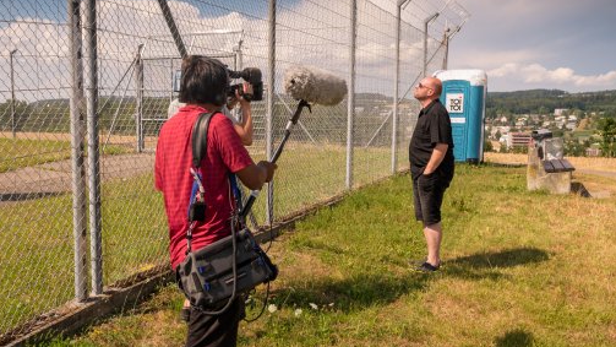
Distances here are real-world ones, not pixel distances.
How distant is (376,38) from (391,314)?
6169 millimetres

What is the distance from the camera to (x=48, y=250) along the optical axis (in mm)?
5181

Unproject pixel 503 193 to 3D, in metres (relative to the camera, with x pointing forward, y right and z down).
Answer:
(10.61, 3.62, 0.37)

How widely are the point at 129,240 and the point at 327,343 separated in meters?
2.53

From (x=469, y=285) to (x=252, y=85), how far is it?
319 cm

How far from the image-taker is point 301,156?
25.7 feet

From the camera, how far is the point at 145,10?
4.04 meters

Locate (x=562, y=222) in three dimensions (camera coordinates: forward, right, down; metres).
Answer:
(8.14, 3.58, 0.70)

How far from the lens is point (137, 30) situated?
4.01 metres

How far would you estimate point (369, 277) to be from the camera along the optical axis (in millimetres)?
5164

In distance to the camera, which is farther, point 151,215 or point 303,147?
point 303,147

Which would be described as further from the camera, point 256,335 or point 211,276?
point 256,335

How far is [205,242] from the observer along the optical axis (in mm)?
2446

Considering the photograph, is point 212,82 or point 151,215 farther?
point 151,215

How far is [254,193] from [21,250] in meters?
3.65

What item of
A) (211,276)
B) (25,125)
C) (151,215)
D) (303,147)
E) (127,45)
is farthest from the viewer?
(303,147)

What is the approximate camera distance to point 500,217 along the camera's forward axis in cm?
823

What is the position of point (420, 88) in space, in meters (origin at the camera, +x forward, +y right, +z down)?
(5.62, 1.11, -0.84)

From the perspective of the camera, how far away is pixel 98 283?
3.81 m

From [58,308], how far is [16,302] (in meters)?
0.35

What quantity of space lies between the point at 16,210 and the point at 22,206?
53cm

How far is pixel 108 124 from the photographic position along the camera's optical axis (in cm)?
380

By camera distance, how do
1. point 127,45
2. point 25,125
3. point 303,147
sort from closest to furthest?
point 25,125, point 127,45, point 303,147
